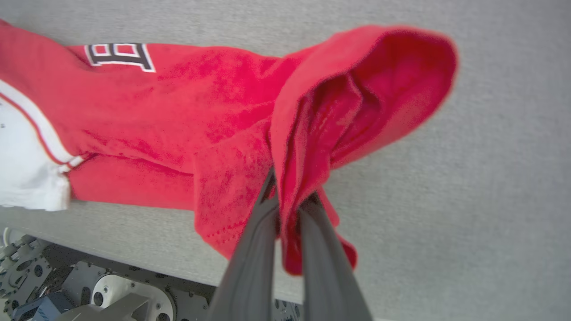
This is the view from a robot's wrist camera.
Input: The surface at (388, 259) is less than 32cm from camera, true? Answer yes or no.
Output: Yes
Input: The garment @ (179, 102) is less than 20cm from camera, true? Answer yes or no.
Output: Yes
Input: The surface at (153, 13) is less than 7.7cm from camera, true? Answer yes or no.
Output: No
